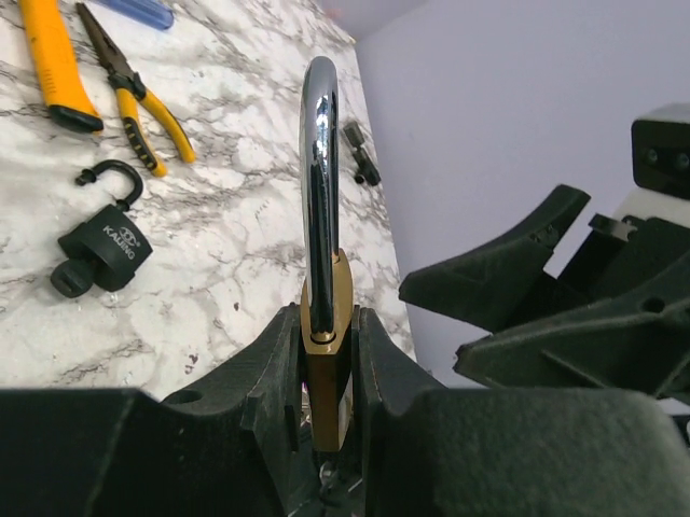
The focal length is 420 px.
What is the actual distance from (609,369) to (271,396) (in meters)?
0.158

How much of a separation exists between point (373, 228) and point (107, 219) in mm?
523

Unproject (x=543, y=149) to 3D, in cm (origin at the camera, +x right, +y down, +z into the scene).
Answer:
(34.7, -20.4, 74.7)

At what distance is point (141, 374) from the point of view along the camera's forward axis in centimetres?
35.3

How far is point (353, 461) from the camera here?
1.866 feet

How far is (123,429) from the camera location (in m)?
0.039

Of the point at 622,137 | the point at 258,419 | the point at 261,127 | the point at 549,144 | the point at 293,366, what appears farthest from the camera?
the point at 549,144

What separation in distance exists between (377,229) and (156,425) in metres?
0.778

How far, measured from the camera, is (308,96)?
0.298 ft

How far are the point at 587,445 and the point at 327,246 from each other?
0.250 ft

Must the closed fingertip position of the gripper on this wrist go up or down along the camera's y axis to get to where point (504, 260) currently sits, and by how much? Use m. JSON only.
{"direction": "up", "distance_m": 0.021}

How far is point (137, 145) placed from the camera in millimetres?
387

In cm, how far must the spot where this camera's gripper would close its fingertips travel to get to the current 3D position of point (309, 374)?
3.1

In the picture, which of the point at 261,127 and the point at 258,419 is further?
the point at 261,127

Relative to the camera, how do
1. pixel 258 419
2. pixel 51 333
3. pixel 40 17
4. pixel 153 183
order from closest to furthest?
1. pixel 258 419
2. pixel 51 333
3. pixel 40 17
4. pixel 153 183

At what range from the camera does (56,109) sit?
12.66 inches

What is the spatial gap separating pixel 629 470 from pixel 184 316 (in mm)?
412

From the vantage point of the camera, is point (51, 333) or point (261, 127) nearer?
point (51, 333)

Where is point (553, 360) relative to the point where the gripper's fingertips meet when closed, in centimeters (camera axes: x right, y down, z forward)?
(9.1, 2.1, 2.4)

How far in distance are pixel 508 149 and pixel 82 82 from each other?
673mm

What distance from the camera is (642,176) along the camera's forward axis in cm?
23.3

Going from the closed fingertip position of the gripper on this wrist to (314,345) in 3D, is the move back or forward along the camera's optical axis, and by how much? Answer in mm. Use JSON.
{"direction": "back", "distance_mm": 30}

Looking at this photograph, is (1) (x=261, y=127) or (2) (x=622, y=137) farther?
(2) (x=622, y=137)

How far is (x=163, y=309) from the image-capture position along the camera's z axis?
0.384 m

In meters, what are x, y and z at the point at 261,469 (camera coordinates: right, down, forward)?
(-0.017, 0.040, 0.081)

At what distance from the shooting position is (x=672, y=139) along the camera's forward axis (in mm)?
209

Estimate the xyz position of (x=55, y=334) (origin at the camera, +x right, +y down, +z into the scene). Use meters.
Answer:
(-0.213, 0.051, 0.304)
